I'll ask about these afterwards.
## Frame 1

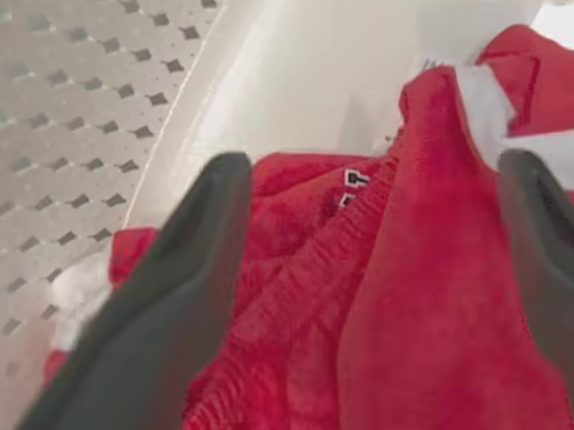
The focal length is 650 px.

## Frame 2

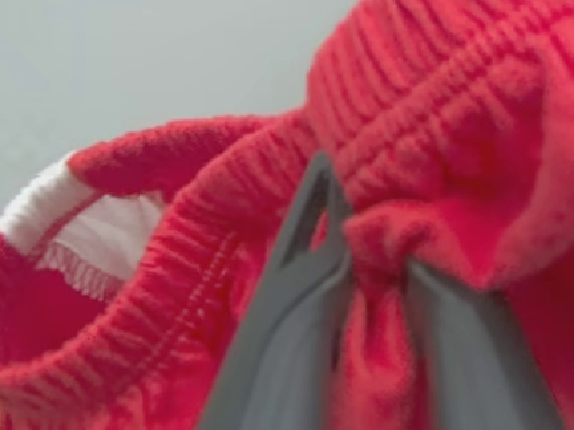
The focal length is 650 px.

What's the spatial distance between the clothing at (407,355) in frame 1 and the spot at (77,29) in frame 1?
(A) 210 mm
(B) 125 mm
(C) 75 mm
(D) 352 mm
(B)
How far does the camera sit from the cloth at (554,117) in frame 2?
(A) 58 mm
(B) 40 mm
(A)
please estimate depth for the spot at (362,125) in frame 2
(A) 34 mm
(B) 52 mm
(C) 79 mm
(C)
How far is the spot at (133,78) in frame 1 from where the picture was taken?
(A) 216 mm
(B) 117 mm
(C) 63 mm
(A)
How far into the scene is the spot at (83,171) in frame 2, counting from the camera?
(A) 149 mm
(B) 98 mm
(A)
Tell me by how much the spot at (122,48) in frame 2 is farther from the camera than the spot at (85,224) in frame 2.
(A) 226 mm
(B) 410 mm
(B)
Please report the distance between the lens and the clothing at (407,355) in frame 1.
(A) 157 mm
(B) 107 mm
(A)
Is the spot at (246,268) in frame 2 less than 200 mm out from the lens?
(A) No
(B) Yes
(B)
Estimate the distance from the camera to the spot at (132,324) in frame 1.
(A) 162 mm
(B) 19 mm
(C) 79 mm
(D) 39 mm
(C)
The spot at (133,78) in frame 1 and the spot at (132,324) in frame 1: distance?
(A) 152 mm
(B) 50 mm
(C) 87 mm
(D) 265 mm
(A)
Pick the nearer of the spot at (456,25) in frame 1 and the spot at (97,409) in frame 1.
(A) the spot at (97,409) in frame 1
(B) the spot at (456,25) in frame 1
(A)
